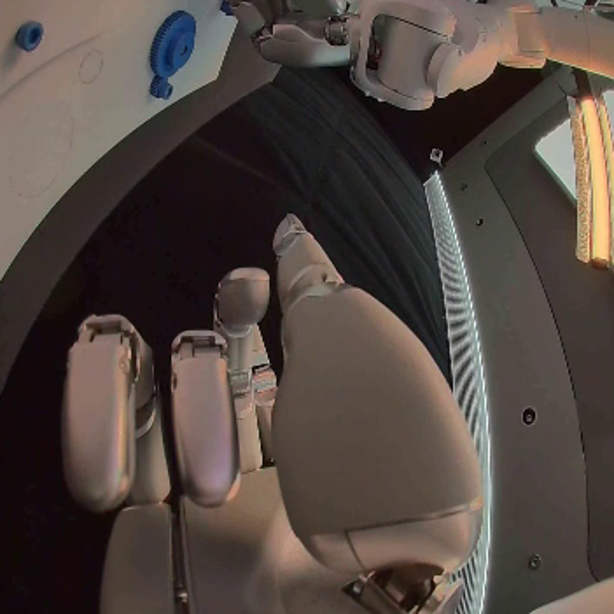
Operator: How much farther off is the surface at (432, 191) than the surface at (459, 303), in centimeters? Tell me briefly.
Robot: Around 84 centimetres, I think.
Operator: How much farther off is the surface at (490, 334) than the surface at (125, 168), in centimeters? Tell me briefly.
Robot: Around 108 centimetres, I think.
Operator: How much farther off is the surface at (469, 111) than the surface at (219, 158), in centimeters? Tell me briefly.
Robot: Around 137 centimetres, I think.
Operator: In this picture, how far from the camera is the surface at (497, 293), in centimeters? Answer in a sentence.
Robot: It's about 138 centimetres away.
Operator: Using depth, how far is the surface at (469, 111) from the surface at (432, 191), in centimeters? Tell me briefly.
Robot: Close to 99 centimetres.
